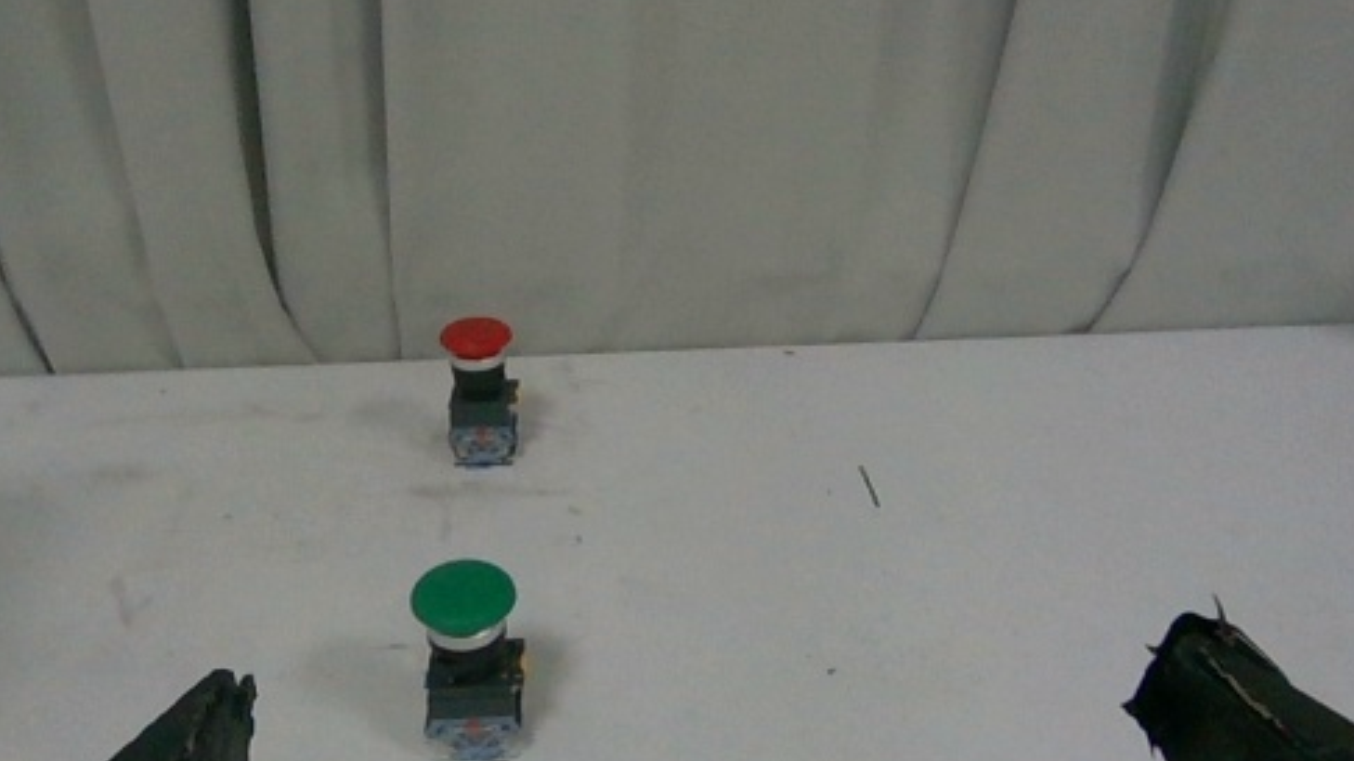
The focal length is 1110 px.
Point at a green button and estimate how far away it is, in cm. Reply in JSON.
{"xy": [466, 595], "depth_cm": 40.2}
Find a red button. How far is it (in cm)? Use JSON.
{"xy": [472, 341], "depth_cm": 58.4}
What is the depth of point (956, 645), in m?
0.481
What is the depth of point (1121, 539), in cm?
54.2
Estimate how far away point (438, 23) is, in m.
0.580
